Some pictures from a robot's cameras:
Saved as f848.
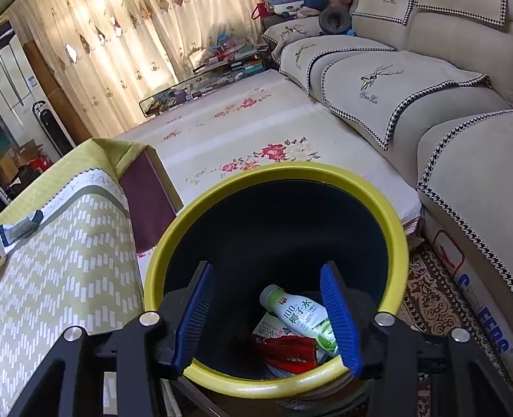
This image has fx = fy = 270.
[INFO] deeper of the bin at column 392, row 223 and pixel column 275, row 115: pixel column 275, row 115
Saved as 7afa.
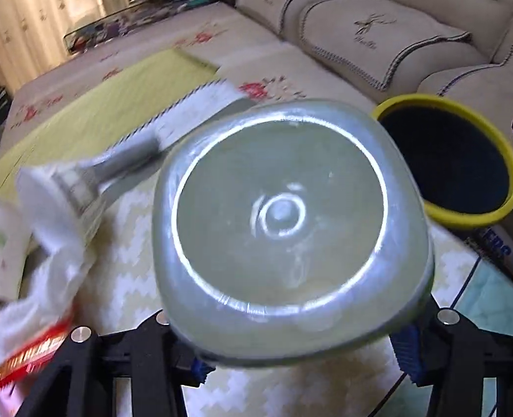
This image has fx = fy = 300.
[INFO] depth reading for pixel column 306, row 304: 0.2 feet
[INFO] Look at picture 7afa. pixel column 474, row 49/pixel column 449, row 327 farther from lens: pixel column 474, row 49
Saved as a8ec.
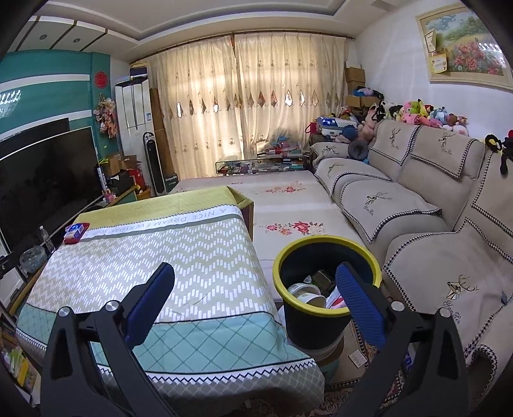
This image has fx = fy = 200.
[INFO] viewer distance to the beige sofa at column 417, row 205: 2.9 feet
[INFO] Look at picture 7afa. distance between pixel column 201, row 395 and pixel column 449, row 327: 0.6 feet
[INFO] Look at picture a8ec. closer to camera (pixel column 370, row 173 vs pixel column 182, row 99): pixel column 370, row 173
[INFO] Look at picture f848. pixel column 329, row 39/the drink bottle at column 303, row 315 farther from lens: pixel column 329, row 39
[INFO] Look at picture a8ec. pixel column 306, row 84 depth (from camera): 7.7 feet
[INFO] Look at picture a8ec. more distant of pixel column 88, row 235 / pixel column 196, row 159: pixel column 196, row 159
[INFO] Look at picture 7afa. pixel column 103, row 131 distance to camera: 1.1 feet
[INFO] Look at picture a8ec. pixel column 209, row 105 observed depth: 8.4 feet
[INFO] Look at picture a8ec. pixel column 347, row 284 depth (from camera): 0.3 feet
